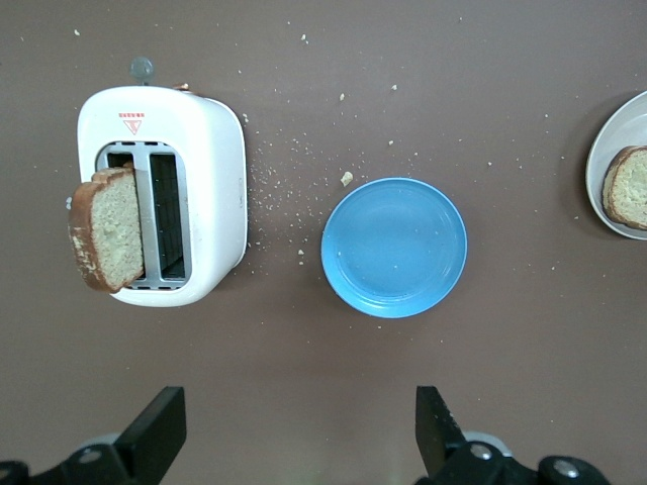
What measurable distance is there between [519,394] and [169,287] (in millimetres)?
543

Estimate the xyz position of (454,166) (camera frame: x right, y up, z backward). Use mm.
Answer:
(171, 109, -525)

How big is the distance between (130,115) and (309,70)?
0.770 ft

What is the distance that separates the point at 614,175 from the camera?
1.636ft

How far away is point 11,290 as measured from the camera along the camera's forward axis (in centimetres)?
58.1

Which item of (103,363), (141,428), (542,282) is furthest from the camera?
(103,363)

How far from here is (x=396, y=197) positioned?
52.5cm

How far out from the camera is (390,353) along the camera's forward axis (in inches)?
23.47

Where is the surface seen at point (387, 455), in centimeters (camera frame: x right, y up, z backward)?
(10.1, -34.4, -64.3)

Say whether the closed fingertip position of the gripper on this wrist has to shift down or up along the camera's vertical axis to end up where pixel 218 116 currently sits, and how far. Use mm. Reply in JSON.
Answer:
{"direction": "up", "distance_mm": 205}

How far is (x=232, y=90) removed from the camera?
19.88 inches

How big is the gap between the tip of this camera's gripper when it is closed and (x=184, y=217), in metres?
0.273

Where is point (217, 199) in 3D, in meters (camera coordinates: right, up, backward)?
(-0.113, 0.049, -0.406)

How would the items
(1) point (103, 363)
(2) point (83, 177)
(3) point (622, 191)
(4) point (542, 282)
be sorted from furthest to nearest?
1. (1) point (103, 363)
2. (4) point (542, 282)
3. (3) point (622, 191)
4. (2) point (83, 177)

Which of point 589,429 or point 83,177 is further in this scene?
point 589,429

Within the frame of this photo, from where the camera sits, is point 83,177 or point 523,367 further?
point 523,367

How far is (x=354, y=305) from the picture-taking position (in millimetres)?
551

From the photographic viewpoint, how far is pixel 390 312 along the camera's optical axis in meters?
0.557

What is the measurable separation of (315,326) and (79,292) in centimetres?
35.7

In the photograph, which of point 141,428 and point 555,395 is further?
point 555,395

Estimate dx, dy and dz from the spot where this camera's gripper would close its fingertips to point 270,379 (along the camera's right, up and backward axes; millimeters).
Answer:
(-78, -145, -446)

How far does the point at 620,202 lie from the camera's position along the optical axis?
502mm

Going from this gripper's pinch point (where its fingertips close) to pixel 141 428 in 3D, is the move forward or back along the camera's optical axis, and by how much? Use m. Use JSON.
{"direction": "back", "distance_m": 0.046}

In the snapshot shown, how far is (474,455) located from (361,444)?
600 mm

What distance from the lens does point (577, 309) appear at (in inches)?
22.57

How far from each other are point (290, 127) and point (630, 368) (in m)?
0.623

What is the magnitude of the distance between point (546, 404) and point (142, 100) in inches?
27.33
